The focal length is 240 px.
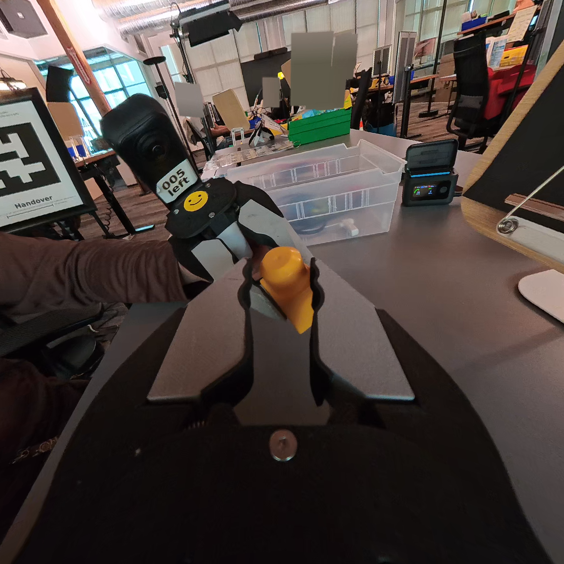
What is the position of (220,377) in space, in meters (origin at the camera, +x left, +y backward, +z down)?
(0.017, -0.067, 0.027)

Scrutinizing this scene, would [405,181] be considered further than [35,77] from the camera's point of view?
No

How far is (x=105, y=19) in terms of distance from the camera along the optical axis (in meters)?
4.480

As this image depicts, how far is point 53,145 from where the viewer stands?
0.602 m

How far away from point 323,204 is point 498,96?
2482 millimetres

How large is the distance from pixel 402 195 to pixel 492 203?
9.55 inches

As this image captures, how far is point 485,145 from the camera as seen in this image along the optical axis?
2.117 metres

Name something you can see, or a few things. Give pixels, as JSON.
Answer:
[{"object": "clear plastic bin", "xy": [320, 189]}]

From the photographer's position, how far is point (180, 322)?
0.282 ft

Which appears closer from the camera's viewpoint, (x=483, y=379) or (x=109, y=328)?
(x=483, y=379)

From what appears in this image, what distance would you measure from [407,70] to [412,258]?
66.20 inches

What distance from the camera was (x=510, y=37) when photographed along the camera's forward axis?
3152 millimetres

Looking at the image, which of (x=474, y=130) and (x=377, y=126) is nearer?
(x=474, y=130)

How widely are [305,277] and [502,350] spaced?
0.614 ft

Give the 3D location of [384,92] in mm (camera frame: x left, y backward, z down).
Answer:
(-1548, -3578, -2867)

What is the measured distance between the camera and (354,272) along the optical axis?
313mm

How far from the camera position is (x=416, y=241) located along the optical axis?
34.0 centimetres

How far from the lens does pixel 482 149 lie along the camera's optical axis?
6.959 feet
